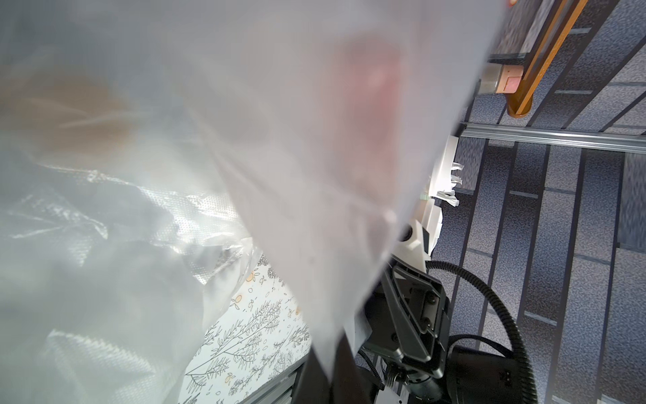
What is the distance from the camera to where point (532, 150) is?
72.1 centimetres

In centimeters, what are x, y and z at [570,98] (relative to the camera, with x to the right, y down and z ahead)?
(71.4, -28.2, 66.1)

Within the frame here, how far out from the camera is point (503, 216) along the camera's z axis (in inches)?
28.16

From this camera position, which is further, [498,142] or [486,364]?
[498,142]

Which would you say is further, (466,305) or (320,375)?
(466,305)

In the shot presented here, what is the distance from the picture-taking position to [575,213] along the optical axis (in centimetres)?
64.2

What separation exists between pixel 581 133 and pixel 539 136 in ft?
0.301

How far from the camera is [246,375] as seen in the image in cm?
30.3

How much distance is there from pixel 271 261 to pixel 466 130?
838 millimetres

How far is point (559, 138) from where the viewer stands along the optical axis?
690 mm

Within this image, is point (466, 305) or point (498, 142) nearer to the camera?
point (466, 305)

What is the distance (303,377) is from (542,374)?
0.869 m

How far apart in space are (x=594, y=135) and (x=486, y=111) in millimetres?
277

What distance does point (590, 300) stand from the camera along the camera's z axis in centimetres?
58.9

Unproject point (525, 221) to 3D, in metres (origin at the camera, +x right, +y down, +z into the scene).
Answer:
(0.604, 0.059, 0.687)

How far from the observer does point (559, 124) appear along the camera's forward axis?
683 mm

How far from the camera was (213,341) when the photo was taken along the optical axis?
0.240 m

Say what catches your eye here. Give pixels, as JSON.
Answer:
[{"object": "film", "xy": [175, 175]}]
